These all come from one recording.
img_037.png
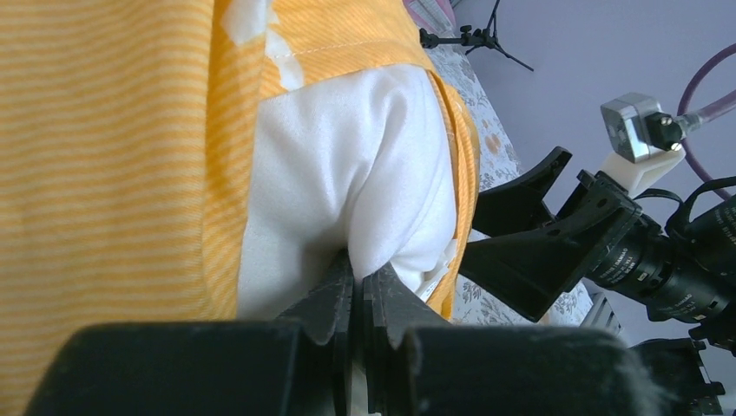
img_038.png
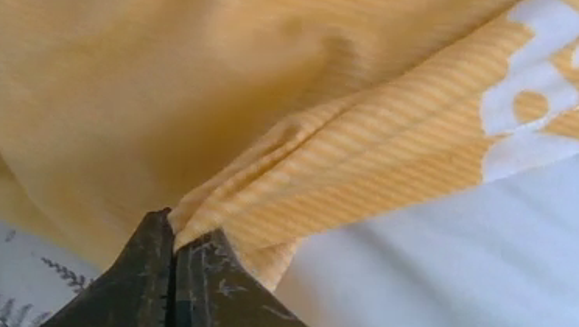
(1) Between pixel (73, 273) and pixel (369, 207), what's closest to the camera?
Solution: pixel (369, 207)
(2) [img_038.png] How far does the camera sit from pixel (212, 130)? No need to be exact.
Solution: about 158 millimetres
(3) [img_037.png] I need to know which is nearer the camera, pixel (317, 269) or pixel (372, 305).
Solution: pixel (372, 305)
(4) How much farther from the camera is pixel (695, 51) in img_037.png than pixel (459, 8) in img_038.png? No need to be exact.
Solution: 467 millimetres
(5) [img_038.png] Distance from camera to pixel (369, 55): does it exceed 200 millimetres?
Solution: no
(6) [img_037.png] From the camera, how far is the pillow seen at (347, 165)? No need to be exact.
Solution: about 120 millimetres
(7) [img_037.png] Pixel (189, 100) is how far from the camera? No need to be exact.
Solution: about 101 millimetres
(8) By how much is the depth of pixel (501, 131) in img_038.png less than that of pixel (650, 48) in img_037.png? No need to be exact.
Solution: 507 millimetres
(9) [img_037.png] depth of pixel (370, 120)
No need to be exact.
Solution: about 126 millimetres
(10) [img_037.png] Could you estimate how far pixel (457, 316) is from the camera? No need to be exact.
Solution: about 405 millimetres
